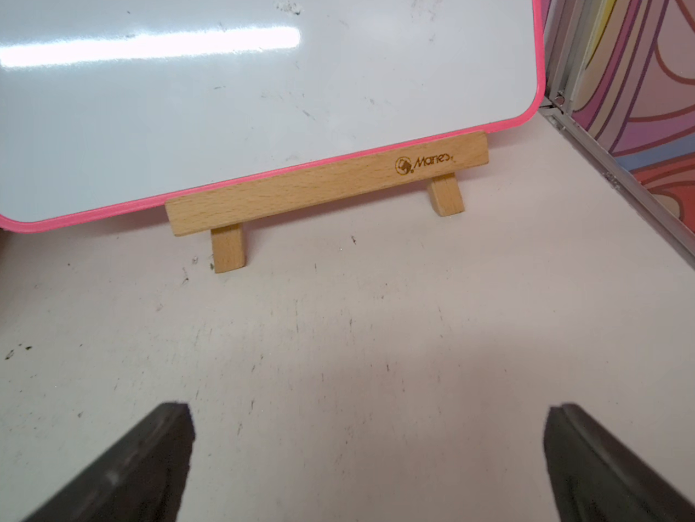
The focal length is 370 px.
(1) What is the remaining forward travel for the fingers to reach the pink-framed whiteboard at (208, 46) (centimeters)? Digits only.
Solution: 16.1
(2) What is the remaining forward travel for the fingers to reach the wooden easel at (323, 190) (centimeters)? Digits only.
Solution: 15.4
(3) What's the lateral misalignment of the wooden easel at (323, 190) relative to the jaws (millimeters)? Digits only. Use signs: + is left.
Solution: +35
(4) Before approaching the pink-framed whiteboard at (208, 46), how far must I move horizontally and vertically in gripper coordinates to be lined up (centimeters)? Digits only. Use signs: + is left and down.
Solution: +9.5, -7.4
